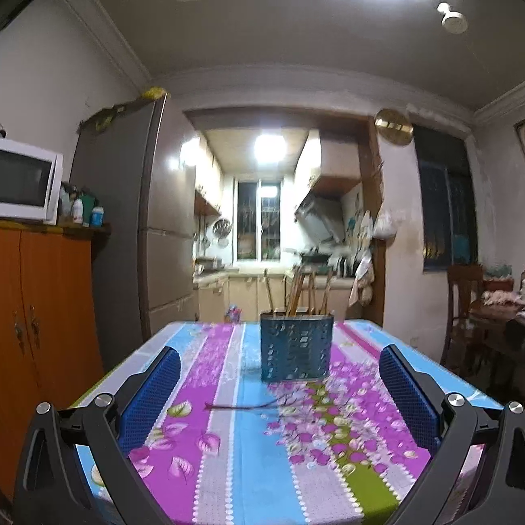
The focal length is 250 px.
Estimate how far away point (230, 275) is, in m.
3.349
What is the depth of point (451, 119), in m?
1.643
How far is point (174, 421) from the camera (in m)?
0.322
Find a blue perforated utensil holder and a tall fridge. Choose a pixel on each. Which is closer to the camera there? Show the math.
Blue perforated utensil holder: pixel (296, 345), depth ≈ 47.0 cm
Tall fridge: pixel (128, 162), depth ≈ 91.9 cm
Compare the depths: 47.0 < 91.9
Answer: blue perforated utensil holder
